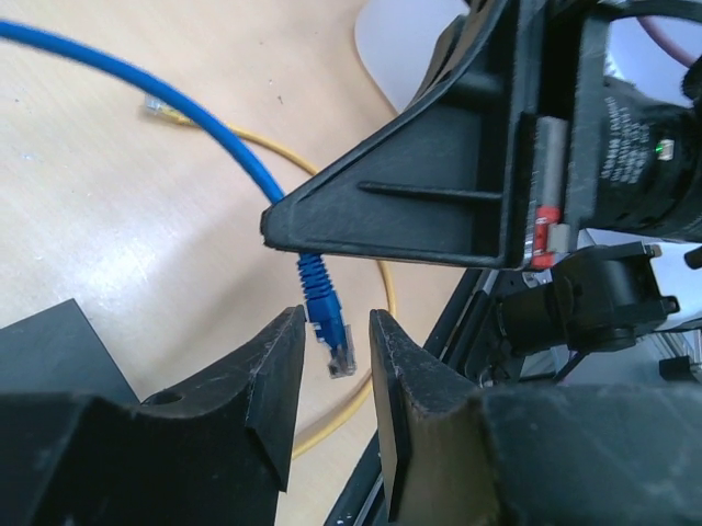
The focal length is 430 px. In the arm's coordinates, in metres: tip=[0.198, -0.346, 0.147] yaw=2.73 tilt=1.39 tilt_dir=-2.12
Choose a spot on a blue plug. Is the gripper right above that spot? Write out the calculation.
Blue plug: pixel (325, 318)
Spot straight below the gripper: (337, 315)
Error right in the picture ≈ -0.005 m
Error up in the picture ≈ -0.002 m
Picture right, in the arm's axes = (cos(yaw), sin(yaw)) = (cos(2.73), sin(2.73)) = (-0.916, 0.400)
Picture up, in the arm's axes = (-sin(yaw), cos(yaw)) = (-0.400, -0.916)
Move = error right * picture right + error up * picture up = -0.005 * (-0.916, 0.400) + (-0.002) * (-0.400, -0.916) = (0.005, 0.000) m
Goal = tip + move = (0.198, -0.346) + (0.005, 0.000) = (0.203, -0.346) m
Distance to move = sqrt(0.005^2 + 0.000^2) = 0.005 m
Lined up (within 0.02 m)? 0.005 < 0.02, so yes
